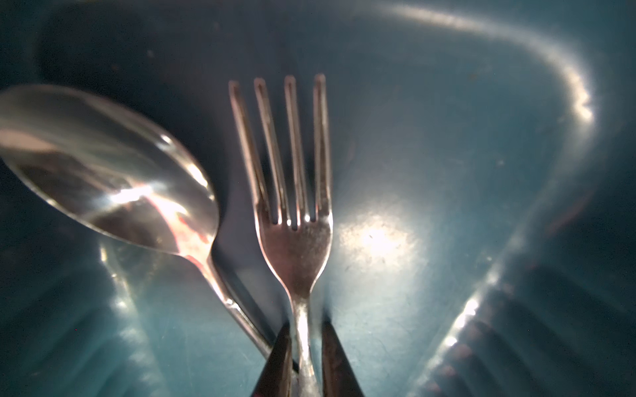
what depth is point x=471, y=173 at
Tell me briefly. About 6 centimeters.
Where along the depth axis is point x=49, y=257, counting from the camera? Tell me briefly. Maybe 6 centimeters.
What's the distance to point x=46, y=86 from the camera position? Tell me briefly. I'd estimate 4 centimeters.
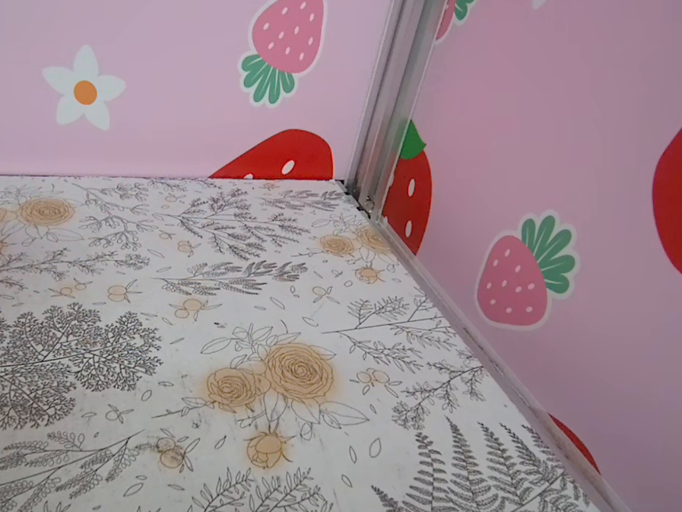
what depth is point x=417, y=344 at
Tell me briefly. About 34 centimeters.
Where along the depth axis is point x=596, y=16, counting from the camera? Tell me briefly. Maybe 37 centimeters.
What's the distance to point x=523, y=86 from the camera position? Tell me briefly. I'd estimate 42 centimeters.
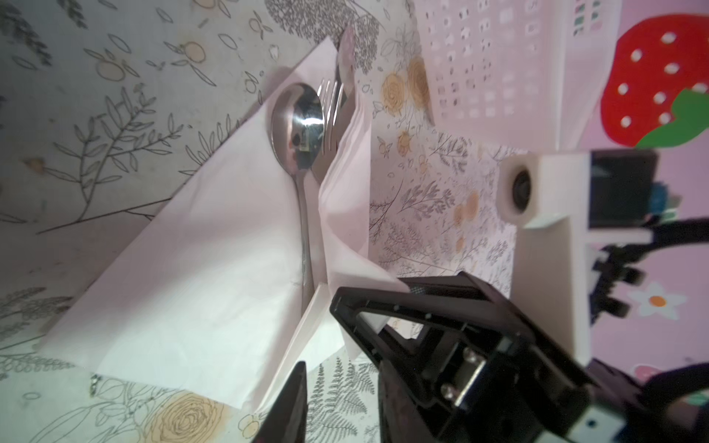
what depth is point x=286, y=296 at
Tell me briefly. About 16 centimeters.
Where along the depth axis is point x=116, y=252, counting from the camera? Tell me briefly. Maybe 10 centimeters.
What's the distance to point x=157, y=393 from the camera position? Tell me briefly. I'd estimate 12 centimeters.
